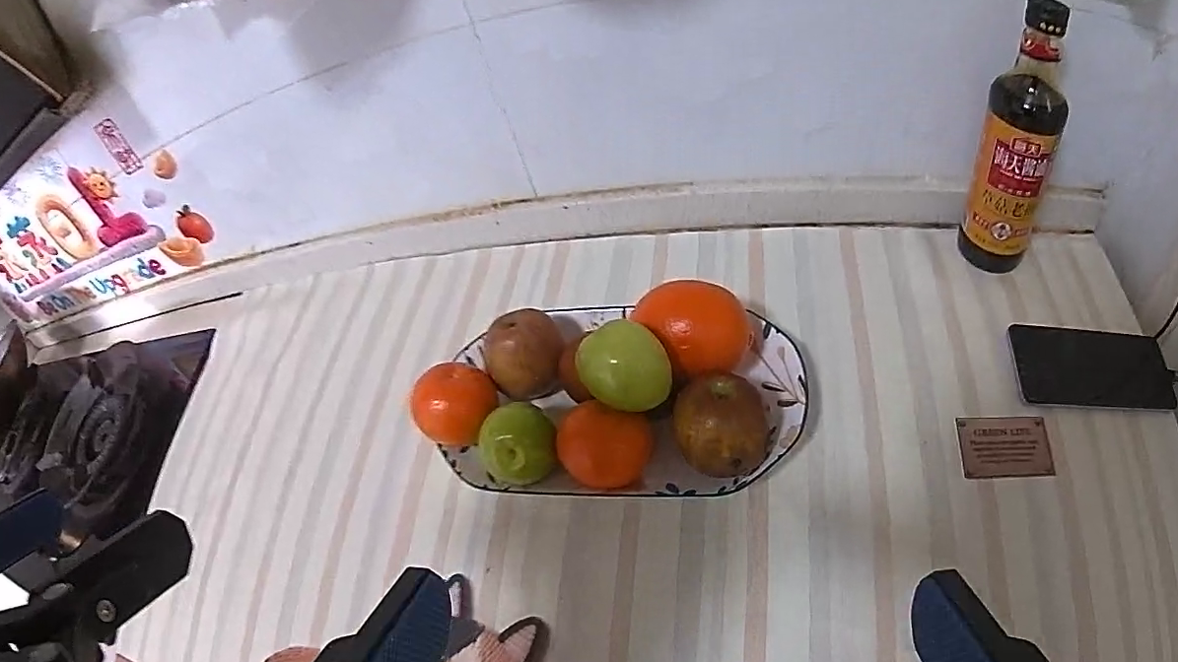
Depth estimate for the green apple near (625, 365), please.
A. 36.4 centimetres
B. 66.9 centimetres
A. 36.4 centimetres
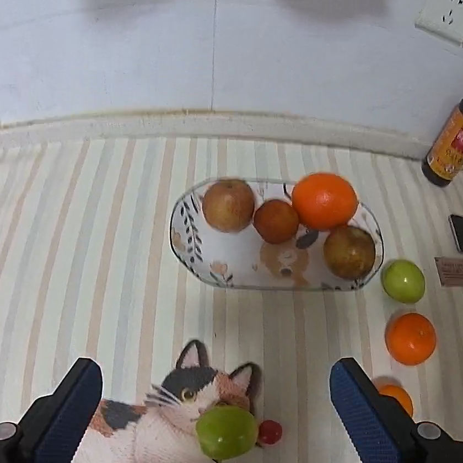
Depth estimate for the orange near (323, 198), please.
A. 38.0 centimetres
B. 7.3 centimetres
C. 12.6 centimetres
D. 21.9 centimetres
A. 38.0 centimetres
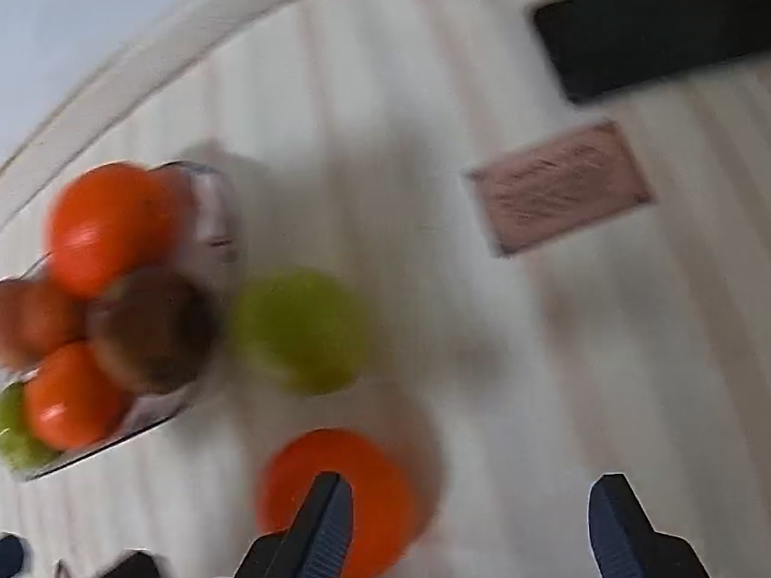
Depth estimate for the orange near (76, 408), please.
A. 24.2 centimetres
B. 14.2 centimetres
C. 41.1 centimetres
A. 24.2 centimetres
